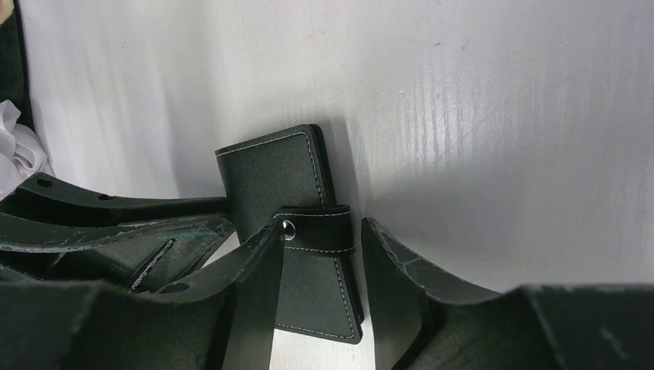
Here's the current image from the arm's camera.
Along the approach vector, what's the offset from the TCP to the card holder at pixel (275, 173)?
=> That'd be 2.8 cm.
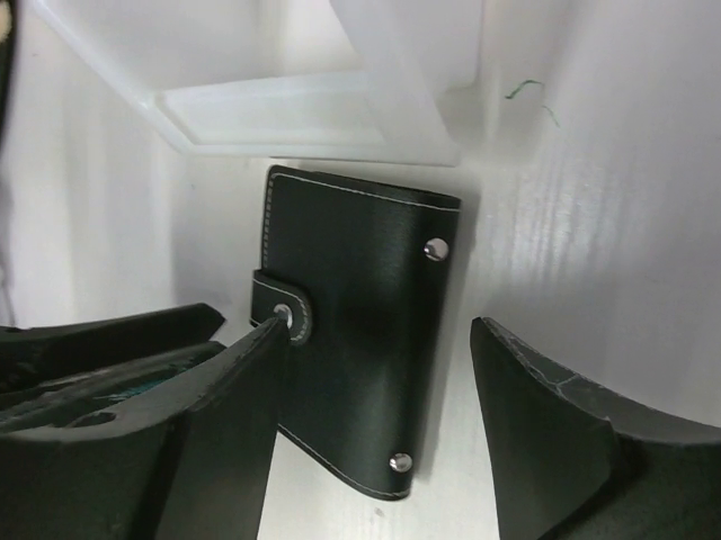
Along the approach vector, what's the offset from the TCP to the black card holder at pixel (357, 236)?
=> That'd be 2.7 cm.
